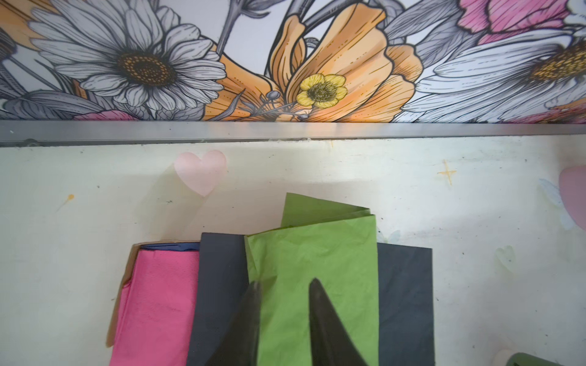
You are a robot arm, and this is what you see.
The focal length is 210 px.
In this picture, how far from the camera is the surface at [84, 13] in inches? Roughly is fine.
5
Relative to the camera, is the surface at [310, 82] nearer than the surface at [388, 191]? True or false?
True
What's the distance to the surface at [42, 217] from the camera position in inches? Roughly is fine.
7
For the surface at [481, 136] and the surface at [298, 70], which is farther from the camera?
surface at [481, 136]
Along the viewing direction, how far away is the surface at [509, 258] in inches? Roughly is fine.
11
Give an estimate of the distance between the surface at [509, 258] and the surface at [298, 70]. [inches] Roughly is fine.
15
